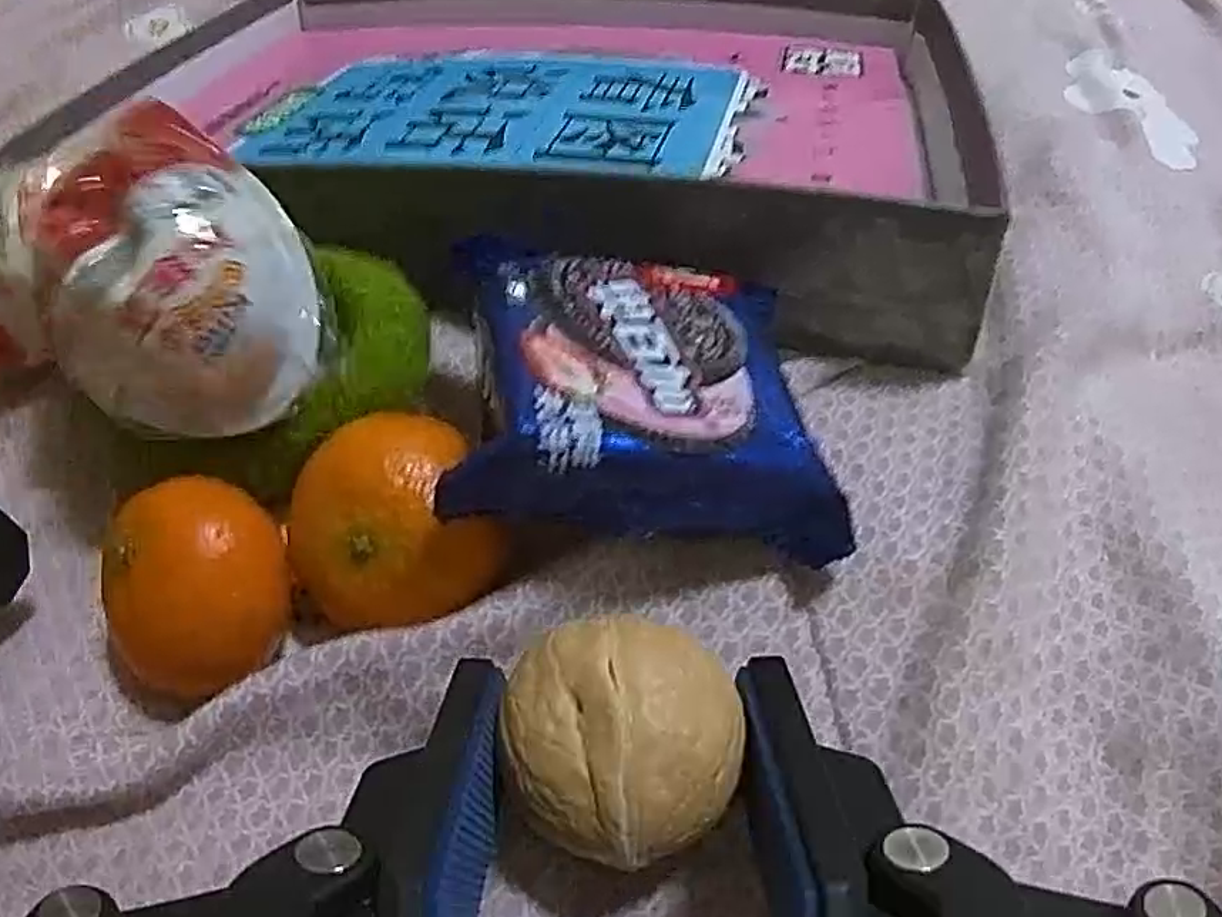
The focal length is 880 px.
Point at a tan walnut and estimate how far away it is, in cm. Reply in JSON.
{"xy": [621, 741], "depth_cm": 9.8}
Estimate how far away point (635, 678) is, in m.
0.102
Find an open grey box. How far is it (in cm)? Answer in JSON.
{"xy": [903, 275], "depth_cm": 17.1}
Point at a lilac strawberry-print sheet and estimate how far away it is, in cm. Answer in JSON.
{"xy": [1131, 460], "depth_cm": 15.7}
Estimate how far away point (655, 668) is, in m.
0.103
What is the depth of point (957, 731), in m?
0.122
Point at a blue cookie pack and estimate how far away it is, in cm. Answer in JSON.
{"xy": [641, 402], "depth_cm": 13.7}
